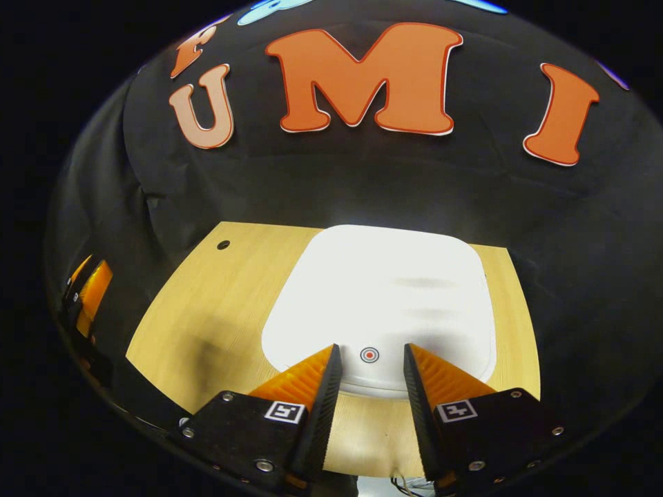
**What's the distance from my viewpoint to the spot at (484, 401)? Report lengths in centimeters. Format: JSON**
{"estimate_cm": 5.3}

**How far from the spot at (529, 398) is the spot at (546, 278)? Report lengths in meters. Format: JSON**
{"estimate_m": 0.679}

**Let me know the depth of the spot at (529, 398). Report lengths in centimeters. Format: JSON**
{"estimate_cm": 4.3}

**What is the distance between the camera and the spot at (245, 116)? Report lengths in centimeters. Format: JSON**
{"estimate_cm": 40.0}

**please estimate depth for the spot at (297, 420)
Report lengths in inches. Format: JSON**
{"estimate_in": 2.3}

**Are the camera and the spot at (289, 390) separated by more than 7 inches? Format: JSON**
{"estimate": false}

